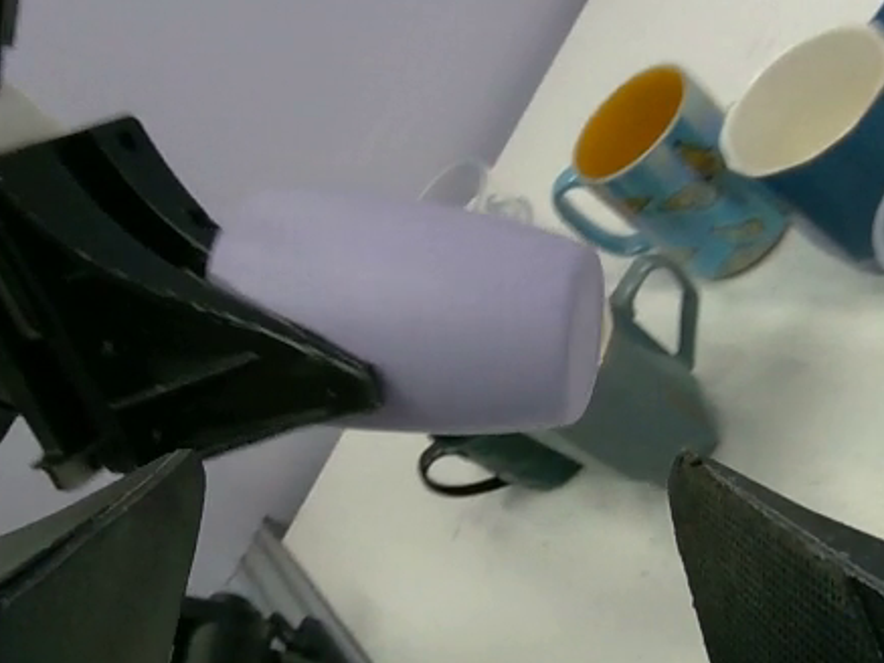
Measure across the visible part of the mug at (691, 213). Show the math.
True span ≈ 13.4 cm
Edges: (593, 115), (746, 268)
Span in the image = √((746 - 593)² + (268 - 115)²) = 216 px
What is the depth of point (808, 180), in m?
0.35
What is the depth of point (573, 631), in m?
0.46
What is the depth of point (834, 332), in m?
0.42
